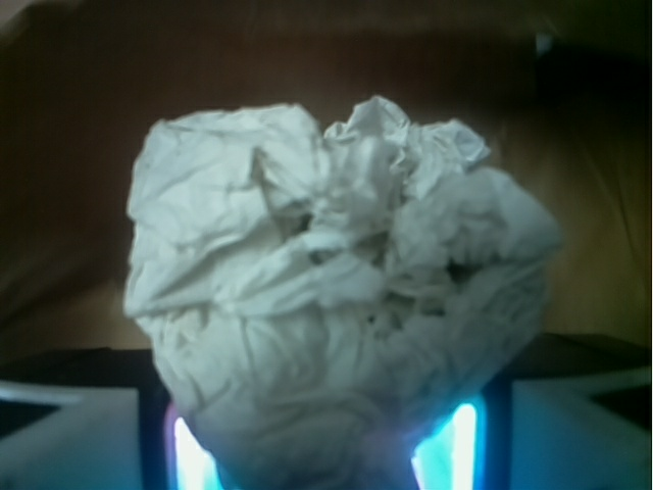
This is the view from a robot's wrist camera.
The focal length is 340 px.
Prompt: Give the depth of the spot at pixel 555,127 relative to the camera. In cm, please. Return JSON.
Response: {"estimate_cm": 10.6}

Prompt: Please tell me the depth of the spot at pixel 96,299 as seen from the camera. In cm, please. Return JSON.
Response: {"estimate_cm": 12.6}

Prompt: I'd like to know how much farther the spot at pixel 48,280 is than the spot at pixel 597,275 from where the camera is. In cm, please. Return JSON.
Response: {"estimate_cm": 2.3}

Prompt: Can you tell how far the spot at pixel 601,301 is from the camera (cm)? Return JSON.
Response: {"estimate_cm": 10.0}

Prompt: what depth is the spot at pixel 49,332 at
In cm, please. Return JSON.
Response: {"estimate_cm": 12.9}

